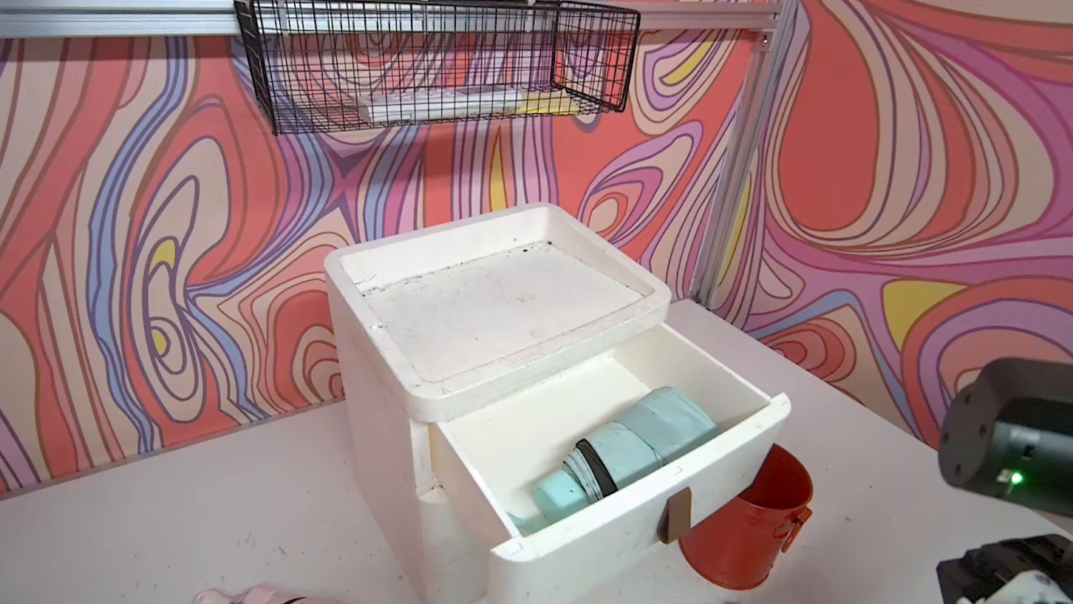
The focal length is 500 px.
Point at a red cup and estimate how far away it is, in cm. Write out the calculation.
Position in the image: (735, 543)
Edge pixels: (704, 577), (808, 473)
Size in pixels = √((808 − 704)² + (577 − 473)²) = 147 px
True size ≈ 13.8 cm
Distance = focal length × true size / size in pixels = 500 × 13.8 / 147 = 46.9 cm
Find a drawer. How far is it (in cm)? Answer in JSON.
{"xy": [499, 448], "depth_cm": 41.7}
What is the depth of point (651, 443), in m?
0.379
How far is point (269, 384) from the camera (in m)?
0.701
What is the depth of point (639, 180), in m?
0.835
